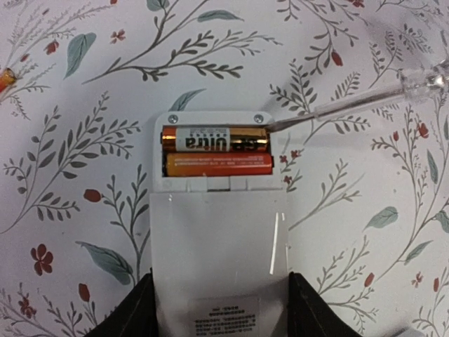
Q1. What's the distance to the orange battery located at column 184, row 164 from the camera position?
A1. Its depth is about 9.2 cm.

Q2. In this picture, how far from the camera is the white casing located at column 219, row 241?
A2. I'd say 8.6 cm.

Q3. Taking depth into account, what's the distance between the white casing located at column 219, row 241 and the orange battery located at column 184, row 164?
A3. That's roughly 3.2 cm.

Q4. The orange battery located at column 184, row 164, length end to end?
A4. It's 4.3 cm long.

